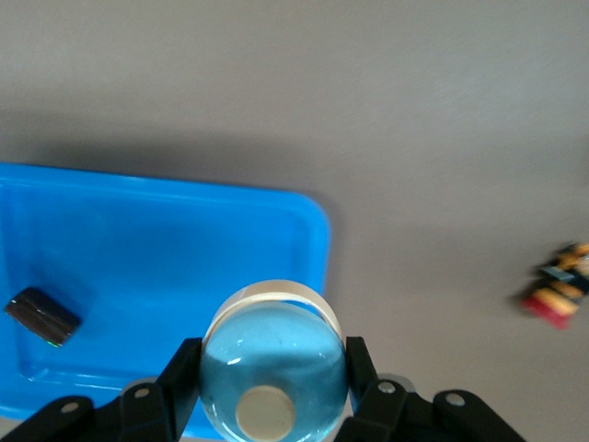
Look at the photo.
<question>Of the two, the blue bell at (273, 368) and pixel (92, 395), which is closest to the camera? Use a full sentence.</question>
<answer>Of the two, the blue bell at (273, 368) and pixel (92, 395), the one nearest the camera is the blue bell at (273, 368).</answer>
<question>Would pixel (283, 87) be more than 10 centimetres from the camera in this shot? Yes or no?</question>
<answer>Yes.</answer>
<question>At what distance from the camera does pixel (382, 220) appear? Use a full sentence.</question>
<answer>From where the picture was taken, pixel (382, 220) is about 32.9 centimetres away.</answer>
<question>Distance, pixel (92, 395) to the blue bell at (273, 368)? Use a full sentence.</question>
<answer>A string stretched from pixel (92, 395) to the blue bell at (273, 368) would measure 36.0 centimetres.</answer>
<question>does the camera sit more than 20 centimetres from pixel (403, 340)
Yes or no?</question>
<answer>Yes.</answer>
